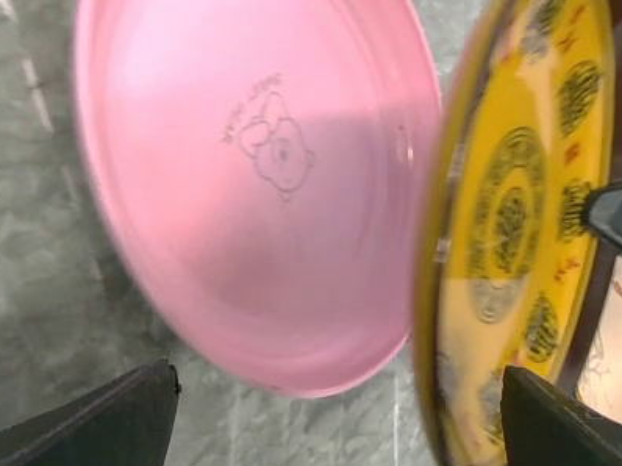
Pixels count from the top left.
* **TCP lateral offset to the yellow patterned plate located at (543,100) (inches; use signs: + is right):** 2
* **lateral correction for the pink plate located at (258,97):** left
